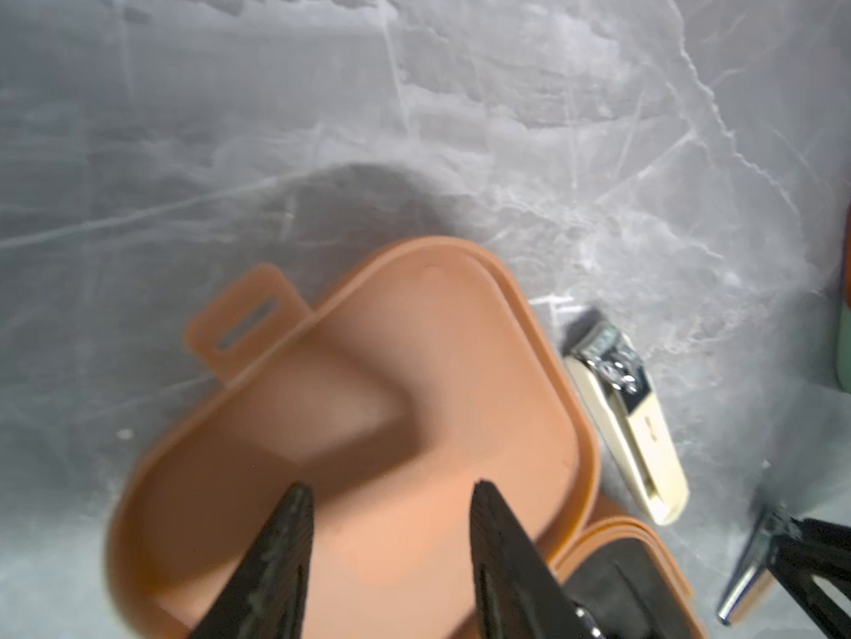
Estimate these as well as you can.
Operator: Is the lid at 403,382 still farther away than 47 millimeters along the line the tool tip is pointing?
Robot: No.
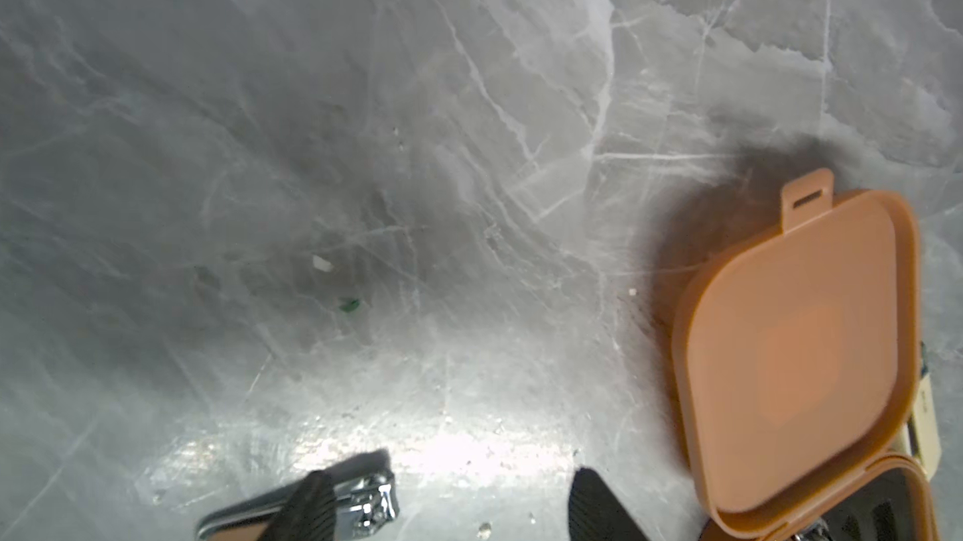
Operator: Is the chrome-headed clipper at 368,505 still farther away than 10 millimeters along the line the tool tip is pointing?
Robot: Yes.
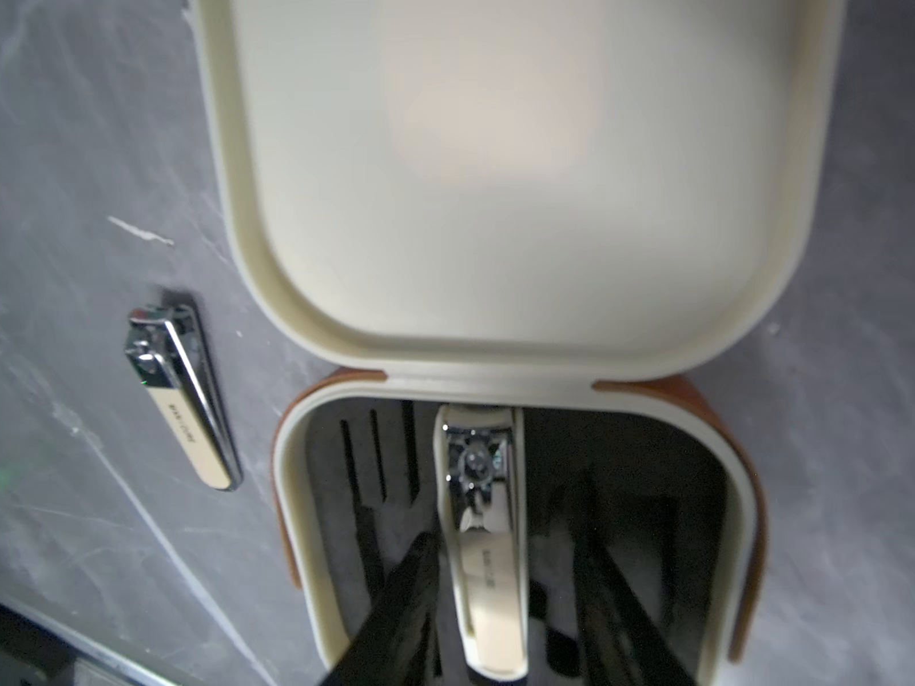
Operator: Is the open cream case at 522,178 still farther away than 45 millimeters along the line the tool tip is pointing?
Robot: No.
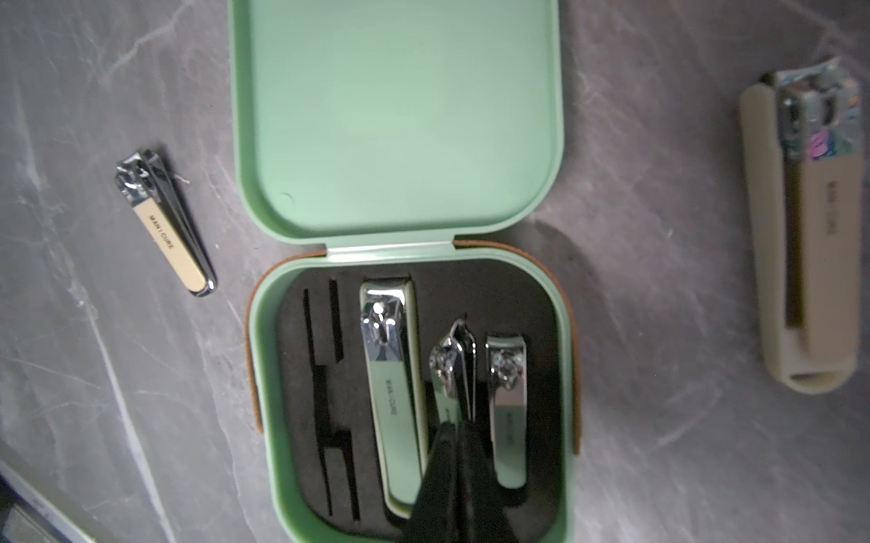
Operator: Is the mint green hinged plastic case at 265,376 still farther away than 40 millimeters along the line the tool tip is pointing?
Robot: No.
